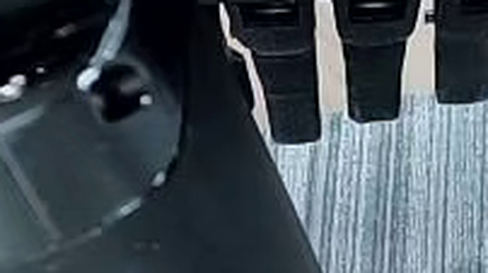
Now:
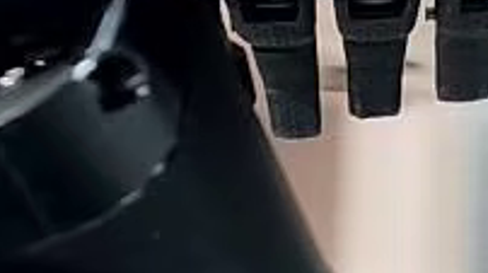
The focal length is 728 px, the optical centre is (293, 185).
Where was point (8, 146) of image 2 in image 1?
on the gripper
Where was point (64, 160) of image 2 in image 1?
on the gripper
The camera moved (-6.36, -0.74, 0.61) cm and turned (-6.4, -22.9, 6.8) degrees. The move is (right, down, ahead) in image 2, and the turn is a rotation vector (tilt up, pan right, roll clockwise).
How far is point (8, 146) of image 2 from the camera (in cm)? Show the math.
Match in image 1: it moves with the camera, so can't triangulate
Estimated depth ≈ 6.1 cm
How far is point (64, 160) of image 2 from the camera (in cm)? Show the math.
Match in image 1: it moves with the camera, so can't triangulate
Estimated depth ≈ 6.3 cm
